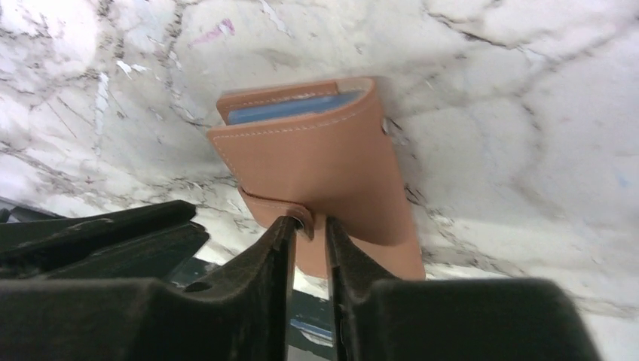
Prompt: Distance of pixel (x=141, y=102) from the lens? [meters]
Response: 0.169 meters.

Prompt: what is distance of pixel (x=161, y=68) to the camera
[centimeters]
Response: 14.7 centimeters.

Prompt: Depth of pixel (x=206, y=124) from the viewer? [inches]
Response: 6.3 inches.

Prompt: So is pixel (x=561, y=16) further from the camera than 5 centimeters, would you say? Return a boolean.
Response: True

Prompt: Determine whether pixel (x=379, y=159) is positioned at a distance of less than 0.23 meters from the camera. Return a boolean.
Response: True

